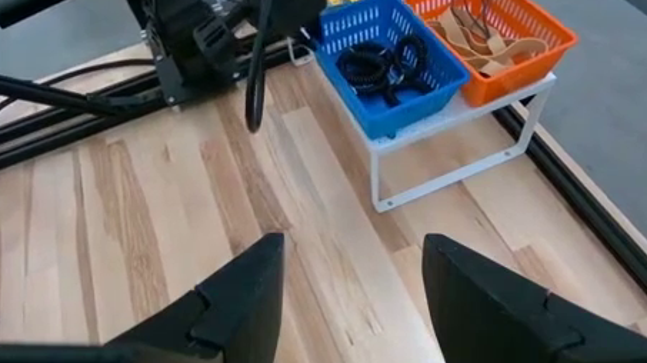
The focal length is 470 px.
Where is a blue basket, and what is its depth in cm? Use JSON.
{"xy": [374, 19], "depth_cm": 52.2}
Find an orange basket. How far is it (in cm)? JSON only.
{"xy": [514, 15], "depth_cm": 50.9}
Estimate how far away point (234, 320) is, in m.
0.064
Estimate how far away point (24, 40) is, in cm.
230.5
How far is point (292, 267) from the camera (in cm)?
56.5
